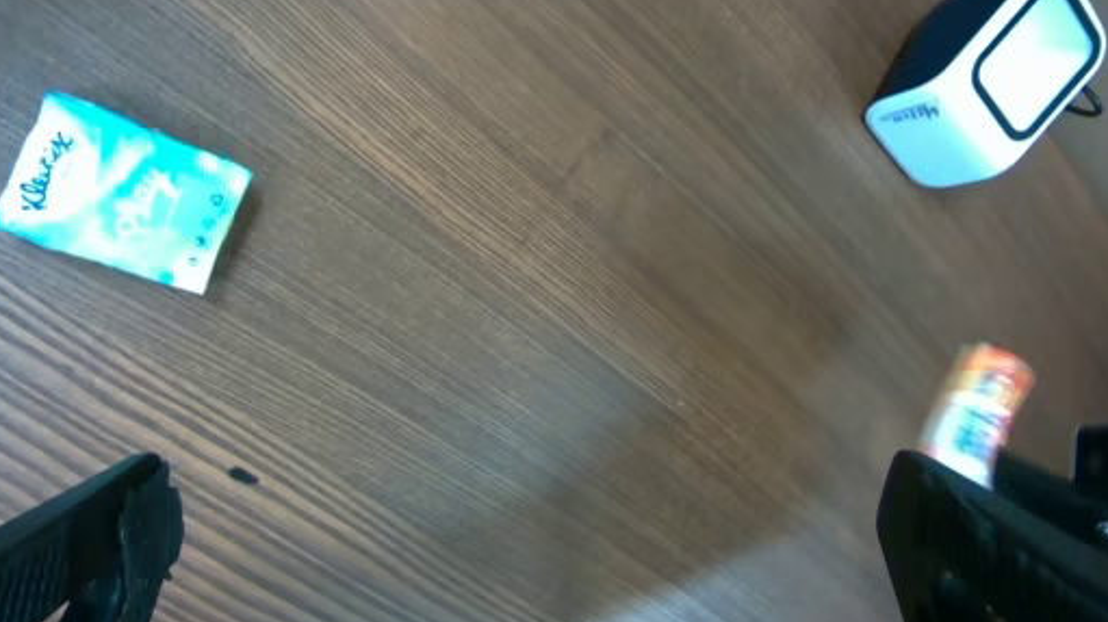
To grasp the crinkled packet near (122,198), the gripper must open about five centimetres.
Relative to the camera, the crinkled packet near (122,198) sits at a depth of twenty-five centimetres.
